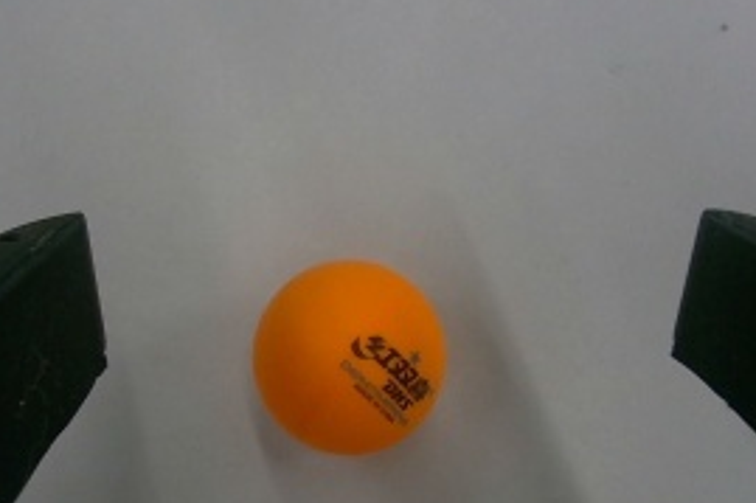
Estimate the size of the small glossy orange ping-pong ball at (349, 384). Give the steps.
Physical size ~ 3.6 cm
Opposite edges: (349, 262), (349, 453)
Size in the image = 453 - 262 = 191 px
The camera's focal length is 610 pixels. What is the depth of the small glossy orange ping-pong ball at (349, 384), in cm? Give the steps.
Depth = focal length * physical size / size in the image = 610 * 3.6 / 191 = 11.5 cm
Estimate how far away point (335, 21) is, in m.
0.176
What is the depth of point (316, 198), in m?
0.161
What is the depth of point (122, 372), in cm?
14.9
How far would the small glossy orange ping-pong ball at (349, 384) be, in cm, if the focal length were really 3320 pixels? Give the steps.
Depth = focal length * physical size / size in the image = 3320 * 3.6 / 191 = 62.6 cm
